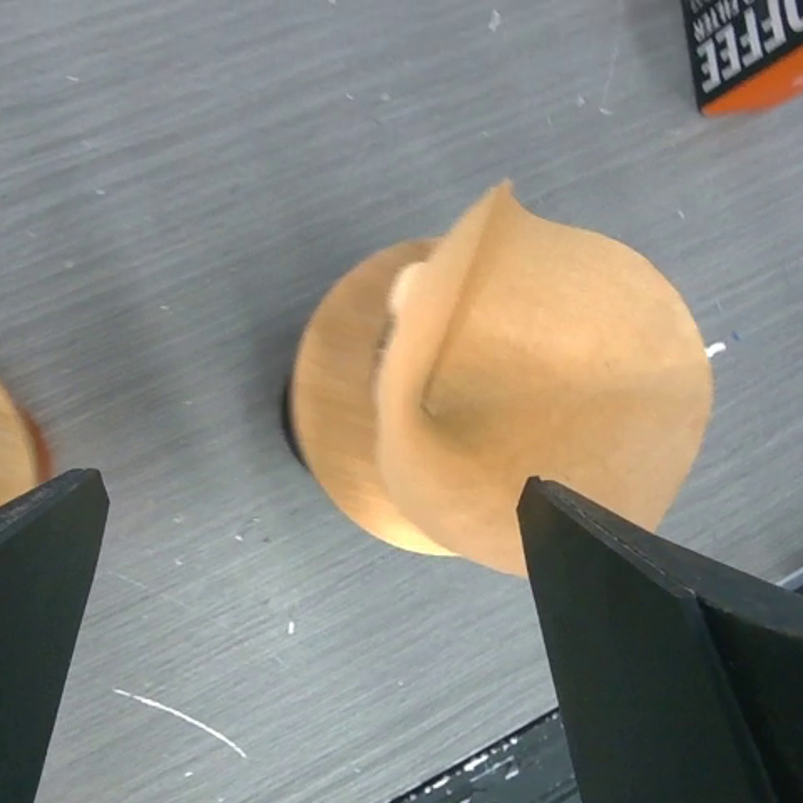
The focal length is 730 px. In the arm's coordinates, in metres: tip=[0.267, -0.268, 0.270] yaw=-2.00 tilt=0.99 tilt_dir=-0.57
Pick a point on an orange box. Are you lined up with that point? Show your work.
Orange box: pixel (770, 46)
Spot straight below the gripper: (216, 485)
Gap right in the image ≈ 0.299 m
Gap up in the image ≈ 0.247 m
Image right, in the arm's axes = (cos(yaw), sin(yaw)) = (cos(-2.00), sin(-2.00)) = (-0.416, -0.909)
Image up, in the arm's axes = (-sin(yaw), cos(yaw)) = (0.909, -0.416)
Move = gap right * image right + gap up * image up = 0.299 * (-0.416, -0.909) + 0.247 * (0.909, -0.416) = (0.100, -0.375) m
Target = tip + move = (0.267, -0.268) + (0.100, -0.375) = (0.367, -0.643) m
Length of the move = sqrt(0.100^2 + (-0.375)^2) = 0.388 m
Lined up (within 0.02 m)? 0.388 >= 0.02, so no
